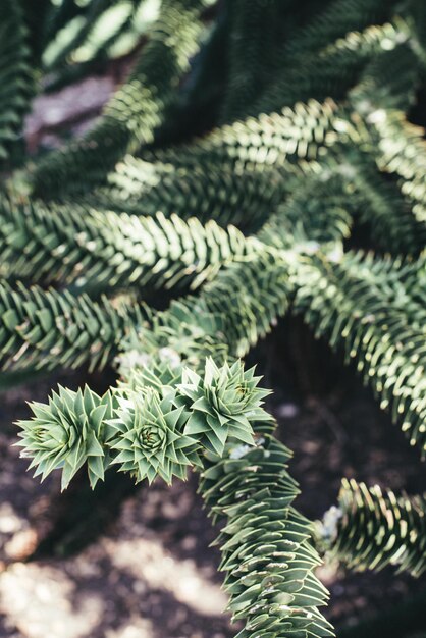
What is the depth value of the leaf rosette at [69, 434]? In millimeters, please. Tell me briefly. The distance from the camera to the leaf rosette at [69, 434] is 520 millimeters.
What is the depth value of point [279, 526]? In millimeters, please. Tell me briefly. The distance from the camera to point [279, 526] is 562 millimeters.
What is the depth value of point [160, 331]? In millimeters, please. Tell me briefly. The distance from the camera to point [160, 331] is 666 millimeters.
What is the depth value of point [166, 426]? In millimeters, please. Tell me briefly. The distance from the camera to point [166, 426] is 517 millimeters.
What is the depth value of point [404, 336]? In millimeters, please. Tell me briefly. The distance from the camera to point [404, 336] is 667 millimeters.
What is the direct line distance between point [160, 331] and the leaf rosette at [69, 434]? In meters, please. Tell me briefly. Straight-line distance, point [160, 331] to the leaf rosette at [69, 434]: 0.164 meters.
